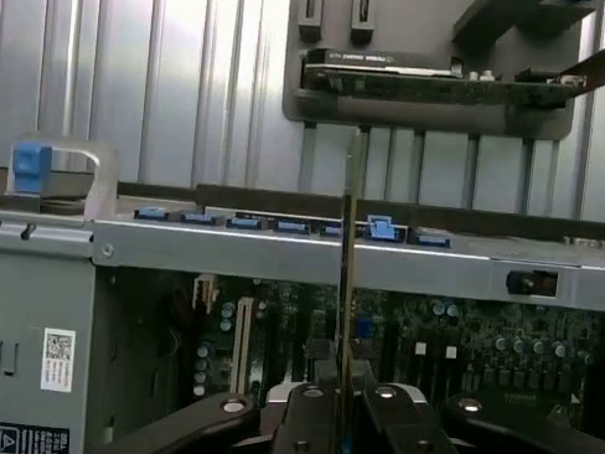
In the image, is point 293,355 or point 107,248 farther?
point 293,355

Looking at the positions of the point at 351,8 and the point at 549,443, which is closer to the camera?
the point at 549,443

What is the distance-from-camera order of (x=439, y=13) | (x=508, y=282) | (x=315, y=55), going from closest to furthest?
(x=508, y=282)
(x=315, y=55)
(x=439, y=13)

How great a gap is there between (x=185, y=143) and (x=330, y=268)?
0.682 feet

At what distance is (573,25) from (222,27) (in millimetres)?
251

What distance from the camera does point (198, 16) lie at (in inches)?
13.77

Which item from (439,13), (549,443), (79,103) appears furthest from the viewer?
(79,103)

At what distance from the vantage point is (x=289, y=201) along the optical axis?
34.3 cm

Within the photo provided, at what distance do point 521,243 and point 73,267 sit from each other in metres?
0.24

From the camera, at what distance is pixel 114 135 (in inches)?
14.12

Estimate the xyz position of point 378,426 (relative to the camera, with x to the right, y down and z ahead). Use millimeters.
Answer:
(15, 39, 96)

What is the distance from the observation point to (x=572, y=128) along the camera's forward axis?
345mm

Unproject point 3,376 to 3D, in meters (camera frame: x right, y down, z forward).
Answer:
(-0.124, 0.062, 0.206)

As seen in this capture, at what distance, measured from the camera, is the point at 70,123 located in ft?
1.18

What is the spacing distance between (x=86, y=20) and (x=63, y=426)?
0.28 metres

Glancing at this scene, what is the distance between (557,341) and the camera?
1.108ft

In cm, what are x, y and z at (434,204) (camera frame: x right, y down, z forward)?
(9.7, -1.7, 35.4)

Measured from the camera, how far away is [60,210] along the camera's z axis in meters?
0.21

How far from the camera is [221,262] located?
7.57 inches

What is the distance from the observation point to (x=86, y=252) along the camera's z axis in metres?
0.20

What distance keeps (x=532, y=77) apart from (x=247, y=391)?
10.76 inches

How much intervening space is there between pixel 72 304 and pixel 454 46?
0.29 meters

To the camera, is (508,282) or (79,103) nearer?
(508,282)
